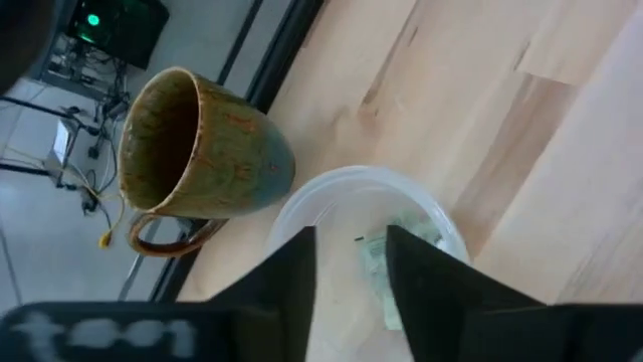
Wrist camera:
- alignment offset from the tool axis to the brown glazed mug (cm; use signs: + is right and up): (-8.1, 0.3)
